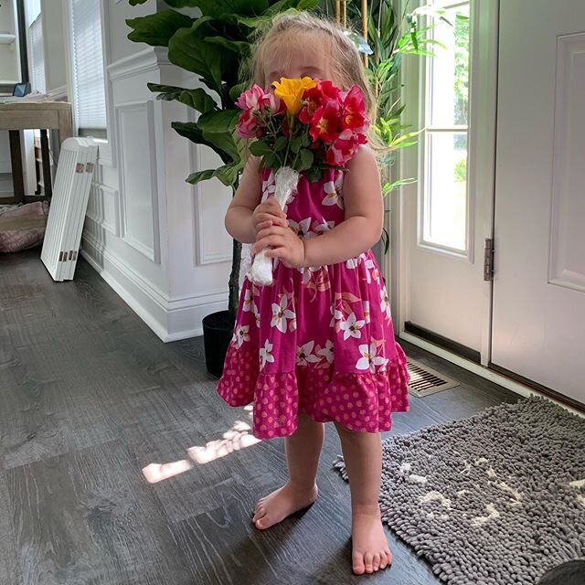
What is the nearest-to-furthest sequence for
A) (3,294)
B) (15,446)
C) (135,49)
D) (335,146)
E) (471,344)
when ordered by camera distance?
1. (335,146)
2. (15,446)
3. (471,344)
4. (135,49)
5. (3,294)

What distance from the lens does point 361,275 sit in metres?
1.18

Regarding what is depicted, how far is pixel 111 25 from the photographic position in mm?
2928

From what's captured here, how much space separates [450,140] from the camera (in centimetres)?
209

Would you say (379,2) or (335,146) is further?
(379,2)

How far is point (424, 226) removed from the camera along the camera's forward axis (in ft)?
7.38

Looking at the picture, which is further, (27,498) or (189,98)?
(189,98)

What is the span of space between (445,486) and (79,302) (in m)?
2.05

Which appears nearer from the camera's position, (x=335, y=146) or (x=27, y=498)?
(x=335, y=146)

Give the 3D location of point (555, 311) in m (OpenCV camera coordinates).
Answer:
(0.69, 0.05, 1.79)

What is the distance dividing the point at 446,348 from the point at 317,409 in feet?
3.65

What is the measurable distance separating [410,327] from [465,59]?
2.93 ft

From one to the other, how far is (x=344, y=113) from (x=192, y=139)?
1.03 metres

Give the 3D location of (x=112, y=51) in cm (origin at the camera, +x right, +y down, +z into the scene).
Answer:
(-78, -105, 297)

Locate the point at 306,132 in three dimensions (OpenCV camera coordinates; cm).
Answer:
(2, -25, 108)

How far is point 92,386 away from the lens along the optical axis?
2.08m

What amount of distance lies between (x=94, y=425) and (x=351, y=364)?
0.94 meters

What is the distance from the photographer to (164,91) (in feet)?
6.56

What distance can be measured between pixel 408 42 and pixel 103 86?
1.81 m

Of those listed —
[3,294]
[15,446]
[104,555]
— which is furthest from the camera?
[3,294]

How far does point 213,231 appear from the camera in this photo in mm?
2508

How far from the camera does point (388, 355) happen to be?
4.06ft

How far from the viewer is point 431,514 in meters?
1.34
